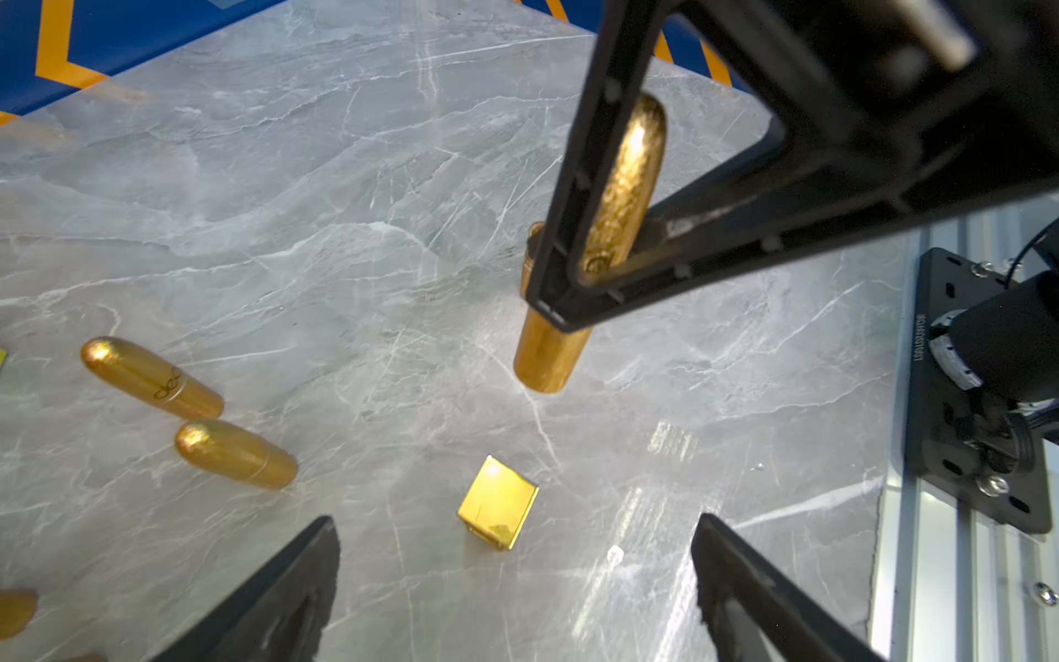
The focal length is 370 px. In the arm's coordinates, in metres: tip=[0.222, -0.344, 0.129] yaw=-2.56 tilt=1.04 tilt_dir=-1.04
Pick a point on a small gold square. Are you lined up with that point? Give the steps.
Small gold square: pixel (498, 502)
Going straight down, the gripper lands at: (509, 545)
Error right in the image: about -0.005 m
Error up in the image: about 0.013 m
Image right, in the arm's axes = (cos(yaw), sin(yaw)) = (cos(-2.56), sin(-2.56)) = (-0.836, -0.549)
Image up, in the arm's axes = (-sin(yaw), cos(yaw)) = (0.549, -0.836)
Move = error right * image right + error up * image up = -0.005 * (-0.836, -0.549) + 0.013 * (0.549, -0.836) = (0.011, -0.008) m
New position = tip + move = (0.222, -0.344) + (0.011, -0.008) = (0.233, -0.352) m
Distance to move = sqrt(0.011^2 + (-0.008)^2) = 0.014 m
Lined up (within 0.02 m)? 0.014 < 0.02, so yes
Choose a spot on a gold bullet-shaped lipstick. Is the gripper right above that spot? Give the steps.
Gold bullet-shaped lipstick: pixel (123, 364)
Going straight down, the gripper lands at: (509, 545)
Error right in the image: about -0.168 m
Error up in the image: about 0.064 m
Image right, in the arm's axes = (cos(yaw), sin(yaw)) = (cos(-2.56), sin(-2.56)) = (-0.836, -0.549)
Image up, in the arm's axes = (-sin(yaw), cos(yaw)) = (0.549, -0.836)
Move = error right * image right + error up * image up = -0.168 * (-0.836, -0.549) + 0.064 * (0.549, -0.836) = (0.176, 0.039) m
New position = tip + move = (0.222, -0.344) + (0.176, 0.039) = (0.398, -0.305) m
Distance to move = sqrt(0.176^2 + 0.039^2) = 0.180 m
Lined up (within 0.02 m)? 0.180 >= 0.02, so no
